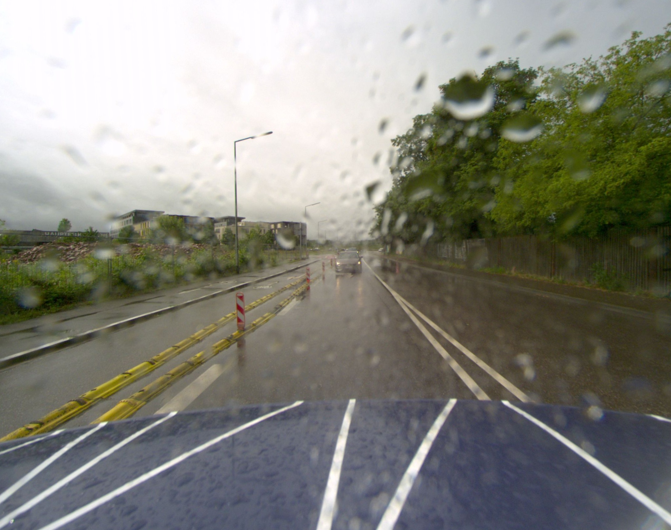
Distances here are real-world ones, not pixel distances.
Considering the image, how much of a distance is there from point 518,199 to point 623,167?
11.3ft

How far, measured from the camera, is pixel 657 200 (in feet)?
23.8

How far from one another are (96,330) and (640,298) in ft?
46.8

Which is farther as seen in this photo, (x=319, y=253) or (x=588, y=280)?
(x=319, y=253)

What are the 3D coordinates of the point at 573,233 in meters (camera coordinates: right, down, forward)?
(9.06, -1.19, 10.67)

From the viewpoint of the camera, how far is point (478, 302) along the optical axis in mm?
9122

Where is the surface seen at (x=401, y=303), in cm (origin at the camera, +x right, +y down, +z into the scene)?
(207, 115, 900)

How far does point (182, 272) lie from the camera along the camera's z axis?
14.6 meters

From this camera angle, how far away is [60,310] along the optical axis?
334 inches

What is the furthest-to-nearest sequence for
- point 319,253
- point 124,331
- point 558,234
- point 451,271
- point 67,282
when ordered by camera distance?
point 319,253 > point 451,271 > point 558,234 > point 67,282 > point 124,331

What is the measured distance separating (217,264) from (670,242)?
61.6 feet

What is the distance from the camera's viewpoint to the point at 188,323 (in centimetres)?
742

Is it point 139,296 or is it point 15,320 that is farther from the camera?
point 139,296

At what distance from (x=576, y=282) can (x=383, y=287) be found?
297 inches

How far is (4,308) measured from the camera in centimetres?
726

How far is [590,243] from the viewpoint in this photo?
10497mm

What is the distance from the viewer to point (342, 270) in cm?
1950

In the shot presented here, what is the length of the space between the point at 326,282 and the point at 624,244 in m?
15.5

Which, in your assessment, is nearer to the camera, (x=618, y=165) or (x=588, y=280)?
(x=618, y=165)

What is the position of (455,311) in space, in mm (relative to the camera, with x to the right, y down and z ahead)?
(3274, 1238, 7910)

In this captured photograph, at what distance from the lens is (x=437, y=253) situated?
28046mm

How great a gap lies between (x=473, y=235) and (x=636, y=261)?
45.9ft

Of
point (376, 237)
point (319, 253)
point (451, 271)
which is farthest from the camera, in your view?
point (319, 253)
